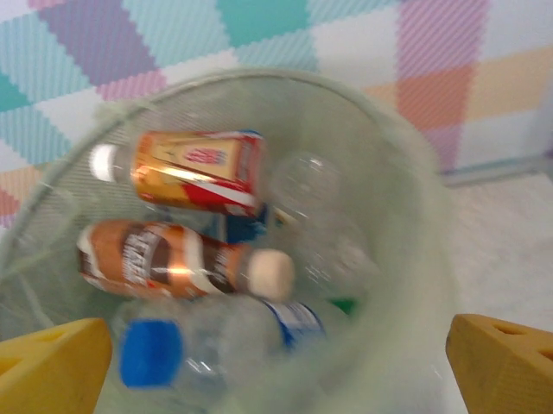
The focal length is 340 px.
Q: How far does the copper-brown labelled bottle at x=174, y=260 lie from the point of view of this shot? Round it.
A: about 23 centimetres
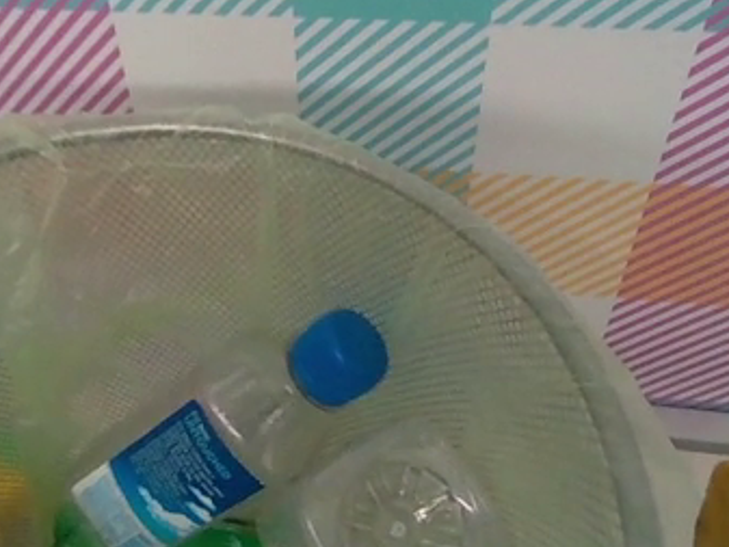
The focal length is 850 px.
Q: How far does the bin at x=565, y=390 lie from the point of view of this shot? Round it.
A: about 24 centimetres
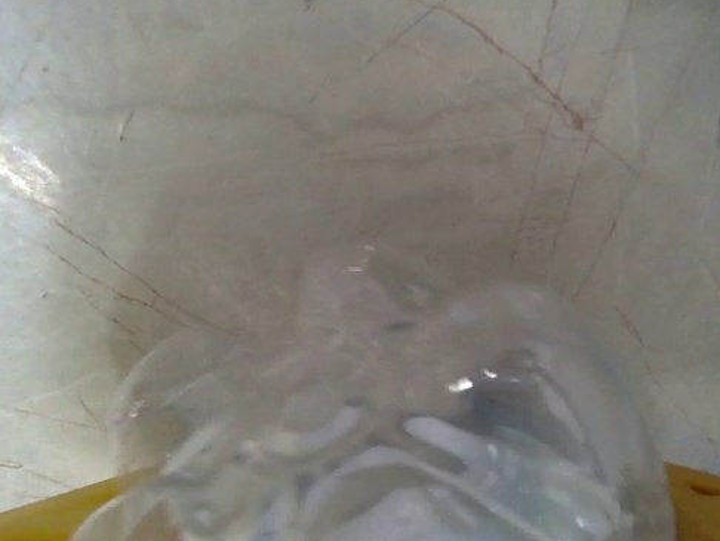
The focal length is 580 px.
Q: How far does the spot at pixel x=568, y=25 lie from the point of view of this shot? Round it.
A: about 8 centimetres
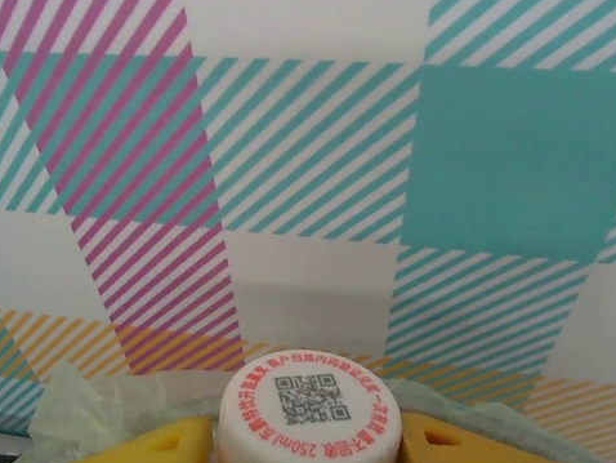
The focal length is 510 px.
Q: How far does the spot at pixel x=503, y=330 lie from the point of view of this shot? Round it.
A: about 27 centimetres
